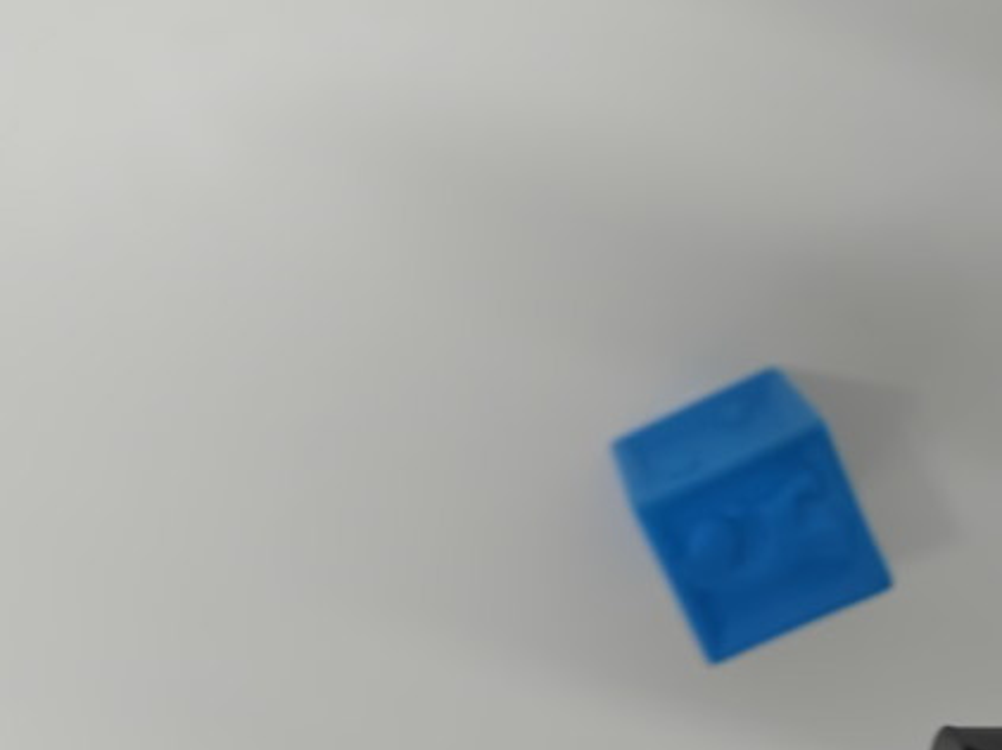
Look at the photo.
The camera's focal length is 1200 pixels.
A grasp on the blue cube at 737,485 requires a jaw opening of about 53 mm.
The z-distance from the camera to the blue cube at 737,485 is 315 mm.
